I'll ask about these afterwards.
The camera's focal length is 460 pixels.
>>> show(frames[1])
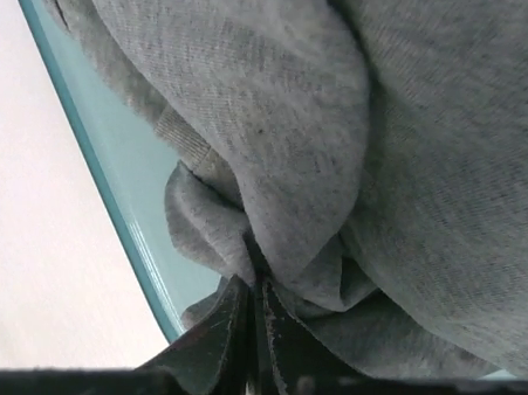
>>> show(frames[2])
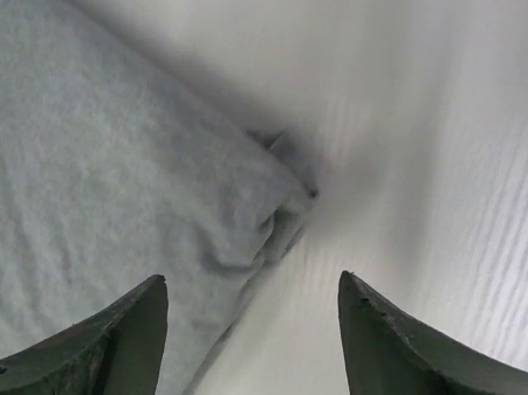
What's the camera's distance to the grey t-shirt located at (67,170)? I'd say 9.2 inches.
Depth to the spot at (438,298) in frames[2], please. 7.7 inches, roughly.
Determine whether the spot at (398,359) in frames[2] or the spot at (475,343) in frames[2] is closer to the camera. That would be the spot at (398,359) in frames[2].
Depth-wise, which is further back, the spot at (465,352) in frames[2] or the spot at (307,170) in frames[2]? The spot at (307,170) in frames[2], by depth.
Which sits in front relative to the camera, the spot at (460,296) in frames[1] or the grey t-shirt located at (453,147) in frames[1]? It looks like the grey t-shirt located at (453,147) in frames[1] is nearer.
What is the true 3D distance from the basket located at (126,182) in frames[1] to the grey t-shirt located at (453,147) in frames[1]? 8.2 inches
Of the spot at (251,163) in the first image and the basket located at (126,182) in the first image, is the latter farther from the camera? yes
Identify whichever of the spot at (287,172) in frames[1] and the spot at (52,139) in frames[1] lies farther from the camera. The farther one is the spot at (52,139) in frames[1].
